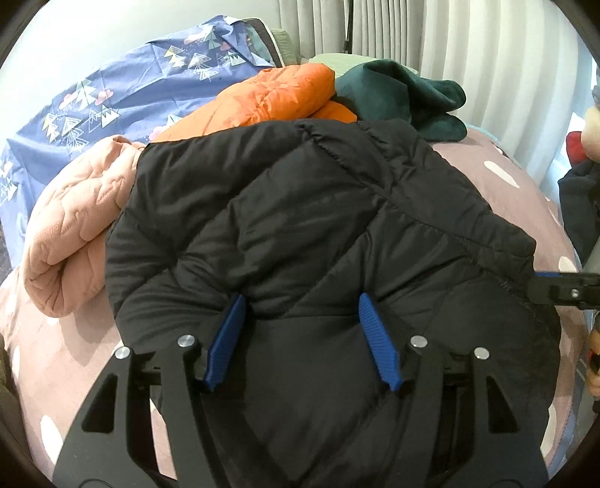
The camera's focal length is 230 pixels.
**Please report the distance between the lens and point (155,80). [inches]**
24.8 in.

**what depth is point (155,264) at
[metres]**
0.111 m, roughly.

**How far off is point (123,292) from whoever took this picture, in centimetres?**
Point (123,292) sits about 10.2 cm away.

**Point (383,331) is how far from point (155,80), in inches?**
About 42.2 in.

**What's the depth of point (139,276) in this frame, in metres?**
Point (139,276) sits about 0.106 m away.

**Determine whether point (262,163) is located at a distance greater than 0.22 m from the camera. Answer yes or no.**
No

